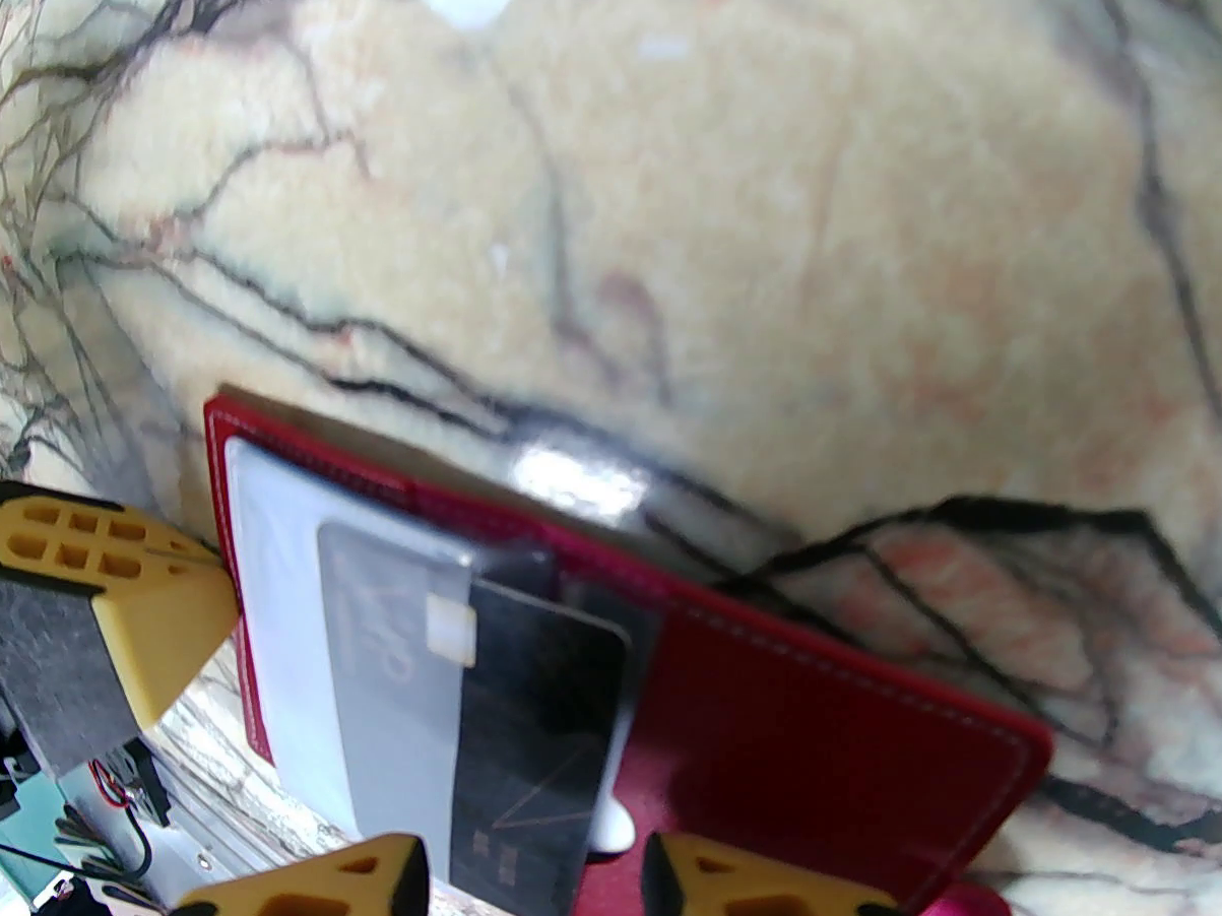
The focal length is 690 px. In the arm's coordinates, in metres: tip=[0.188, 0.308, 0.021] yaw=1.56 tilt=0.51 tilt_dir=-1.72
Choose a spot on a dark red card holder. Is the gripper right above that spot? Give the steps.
Dark red card holder: at (774, 739)
Going straight down, the gripper lands at: (591, 764)
Gap right in the picture ≈ 0.027 m
Gap up in the picture ≈ 0.015 m
Picture right, in the arm's axes = (cos(yaw), sin(yaw)) = (cos(1.56), sin(1.56)) = (0.011, 1.000)
Picture up, in the arm's axes = (-sin(yaw), cos(yaw)) = (-1.000, 0.011)
Move = gap right × picture right + gap up × picture up = 0.027 × (0.011, 1.000) + 0.015 × (-1.000, 0.011) = (-0.015, 0.027) m
New position = tip + move = (0.188, 0.308) + (-0.015, 0.027) = (0.173, 0.335) m
Distance to move = √((-0.015)² + 0.027²) = 0.031 m
Lined up (within 0.02 m)? 0.031 ≥ 0.02, so no
